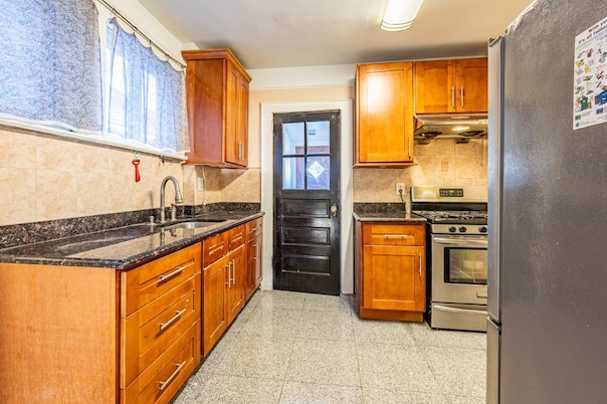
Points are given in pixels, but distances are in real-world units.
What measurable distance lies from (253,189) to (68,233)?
1.97 metres

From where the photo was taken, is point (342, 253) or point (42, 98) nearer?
point (42, 98)

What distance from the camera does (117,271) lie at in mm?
1131

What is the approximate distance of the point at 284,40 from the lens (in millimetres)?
2719

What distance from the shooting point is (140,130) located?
6.87ft

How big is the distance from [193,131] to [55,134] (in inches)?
51.2

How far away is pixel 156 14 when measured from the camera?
7.53 ft

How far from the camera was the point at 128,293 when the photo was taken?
116 cm

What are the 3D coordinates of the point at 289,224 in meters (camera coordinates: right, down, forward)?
(-0.16, 0.25, 3.37)

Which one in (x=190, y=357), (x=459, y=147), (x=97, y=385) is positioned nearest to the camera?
(x=97, y=385)

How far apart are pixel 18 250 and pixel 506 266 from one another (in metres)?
1.86

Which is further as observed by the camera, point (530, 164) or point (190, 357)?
point (190, 357)

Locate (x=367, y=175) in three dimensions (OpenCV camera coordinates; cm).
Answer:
(70, -30, 325)

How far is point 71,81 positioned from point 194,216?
5.05 ft

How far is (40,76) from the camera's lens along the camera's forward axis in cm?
135

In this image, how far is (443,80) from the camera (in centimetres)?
279

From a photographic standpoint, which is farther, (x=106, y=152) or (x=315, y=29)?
(x=315, y=29)

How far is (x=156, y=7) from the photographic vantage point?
2.20 metres

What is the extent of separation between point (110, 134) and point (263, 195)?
1.76 meters

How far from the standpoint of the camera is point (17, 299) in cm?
117

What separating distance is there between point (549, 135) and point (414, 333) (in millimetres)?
2164

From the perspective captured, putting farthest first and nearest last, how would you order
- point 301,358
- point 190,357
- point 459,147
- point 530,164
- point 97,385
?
point 459,147
point 301,358
point 190,357
point 97,385
point 530,164

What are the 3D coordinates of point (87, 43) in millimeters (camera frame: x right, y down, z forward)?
(-1192, -875, 1602)
